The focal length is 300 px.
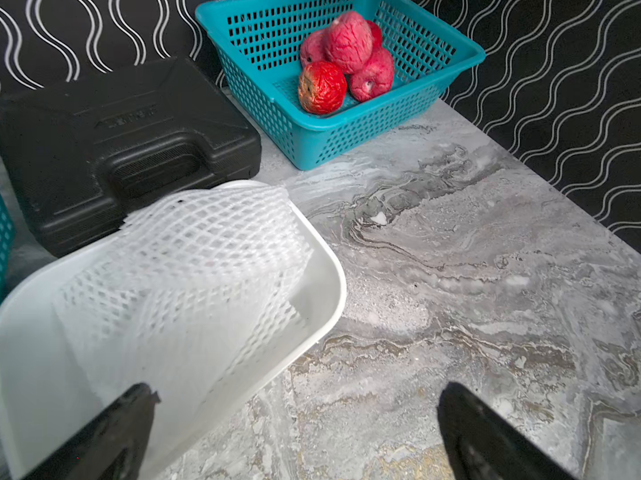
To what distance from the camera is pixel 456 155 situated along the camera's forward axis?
485mm

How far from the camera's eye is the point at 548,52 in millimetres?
471

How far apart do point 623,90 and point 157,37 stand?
634 millimetres

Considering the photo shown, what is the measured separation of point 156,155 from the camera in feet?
0.955

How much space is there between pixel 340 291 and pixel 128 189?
23.7 centimetres

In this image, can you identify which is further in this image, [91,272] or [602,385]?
[602,385]

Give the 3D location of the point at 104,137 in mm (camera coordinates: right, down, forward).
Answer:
(-215, -95, 279)

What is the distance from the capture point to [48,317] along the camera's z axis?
0.215 meters

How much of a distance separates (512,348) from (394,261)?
147mm

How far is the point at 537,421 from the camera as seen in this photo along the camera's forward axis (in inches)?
11.81

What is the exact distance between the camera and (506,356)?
0.327 m

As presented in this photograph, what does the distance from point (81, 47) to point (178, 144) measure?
191mm

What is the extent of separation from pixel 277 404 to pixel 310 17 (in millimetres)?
532

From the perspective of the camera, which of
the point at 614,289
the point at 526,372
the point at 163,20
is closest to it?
the point at 526,372

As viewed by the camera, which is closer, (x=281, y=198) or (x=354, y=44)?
(x=281, y=198)

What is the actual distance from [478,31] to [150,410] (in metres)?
0.668

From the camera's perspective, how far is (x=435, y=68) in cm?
50.1

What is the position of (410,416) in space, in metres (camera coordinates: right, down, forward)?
(0.080, 0.149, 0.277)

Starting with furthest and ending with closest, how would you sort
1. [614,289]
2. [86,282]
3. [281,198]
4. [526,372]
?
[614,289]
[526,372]
[281,198]
[86,282]

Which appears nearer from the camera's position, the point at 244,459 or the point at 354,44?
the point at 244,459

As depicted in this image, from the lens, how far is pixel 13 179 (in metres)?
0.244

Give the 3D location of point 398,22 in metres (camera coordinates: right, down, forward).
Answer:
(0.132, -0.349, 0.514)

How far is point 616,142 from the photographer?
1.500ft
